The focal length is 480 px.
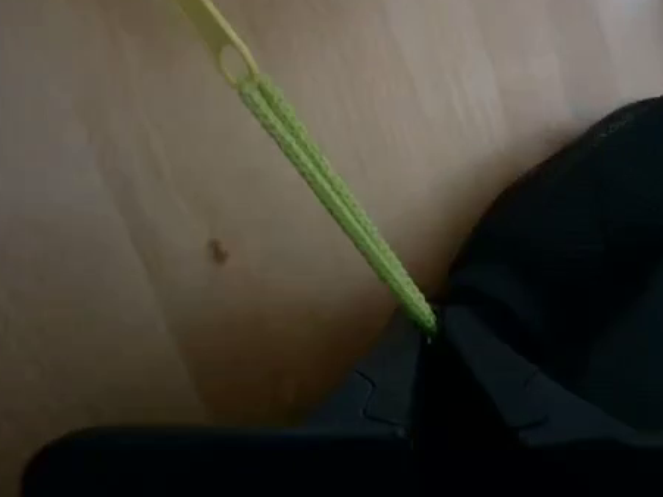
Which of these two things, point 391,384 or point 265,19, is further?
point 265,19

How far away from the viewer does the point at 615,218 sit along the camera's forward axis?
5.83 inches

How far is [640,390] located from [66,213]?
0.156 meters

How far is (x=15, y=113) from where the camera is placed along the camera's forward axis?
9.8cm

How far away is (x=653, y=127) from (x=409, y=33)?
3.72 inches

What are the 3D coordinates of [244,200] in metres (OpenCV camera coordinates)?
(-0.021, -0.012, 0.120)

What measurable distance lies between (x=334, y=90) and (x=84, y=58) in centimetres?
6.1

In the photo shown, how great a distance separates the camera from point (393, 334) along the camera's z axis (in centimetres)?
8.8

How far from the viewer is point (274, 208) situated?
124 millimetres

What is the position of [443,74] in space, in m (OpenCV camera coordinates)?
(0.038, -0.059, 0.158)

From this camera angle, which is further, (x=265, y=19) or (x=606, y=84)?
(x=606, y=84)

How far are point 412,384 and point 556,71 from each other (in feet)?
0.578

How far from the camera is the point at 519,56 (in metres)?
0.180

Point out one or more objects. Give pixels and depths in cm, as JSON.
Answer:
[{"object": "backpack", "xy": [643, 244], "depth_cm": 15.0}]

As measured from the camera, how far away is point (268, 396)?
0.121 m

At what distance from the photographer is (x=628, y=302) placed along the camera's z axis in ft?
0.472

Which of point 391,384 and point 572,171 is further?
point 572,171

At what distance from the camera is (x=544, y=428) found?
0.055m
